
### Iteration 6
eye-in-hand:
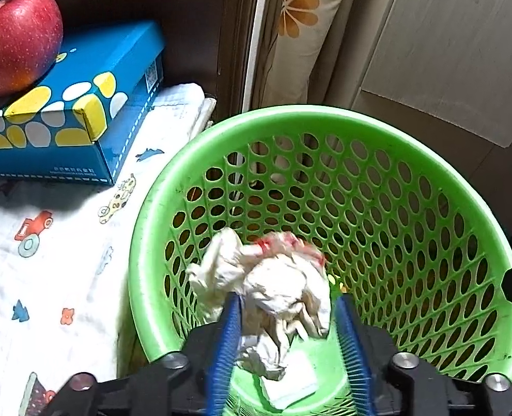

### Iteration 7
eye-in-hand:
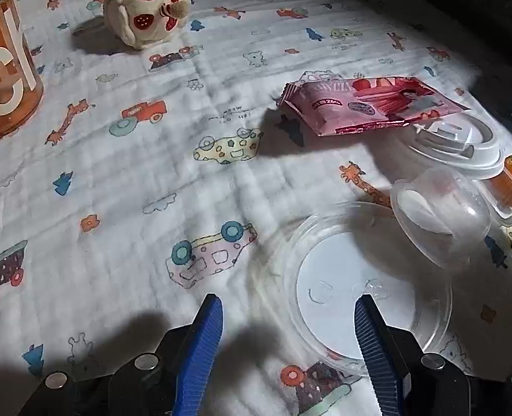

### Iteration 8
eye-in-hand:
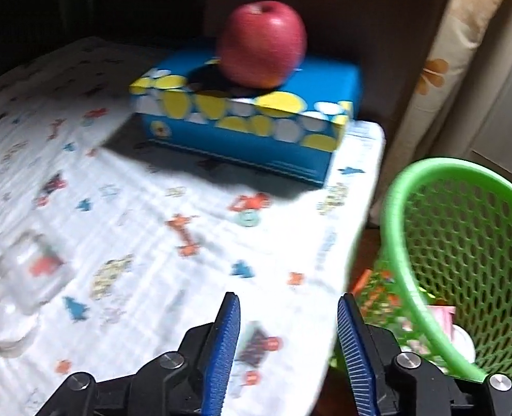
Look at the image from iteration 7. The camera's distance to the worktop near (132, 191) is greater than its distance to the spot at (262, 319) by 3.6 cm.
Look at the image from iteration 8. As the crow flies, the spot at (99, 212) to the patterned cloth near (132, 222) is 4.2 cm.
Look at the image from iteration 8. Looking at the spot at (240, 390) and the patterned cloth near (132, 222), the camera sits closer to the spot at (240, 390).
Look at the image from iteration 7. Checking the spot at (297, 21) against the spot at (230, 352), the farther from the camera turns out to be the spot at (297, 21).
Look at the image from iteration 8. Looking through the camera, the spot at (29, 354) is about 19.3 cm away.
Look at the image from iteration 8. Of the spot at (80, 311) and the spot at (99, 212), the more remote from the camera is the spot at (99, 212).
